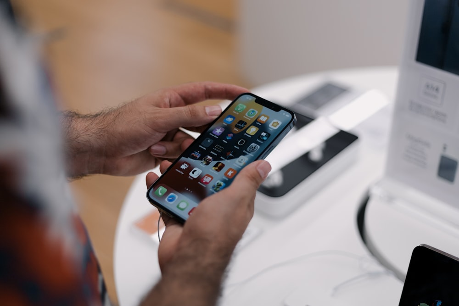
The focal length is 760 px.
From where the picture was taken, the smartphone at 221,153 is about 74.7 centimeters away.
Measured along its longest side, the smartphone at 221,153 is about 15.6 centimeters.
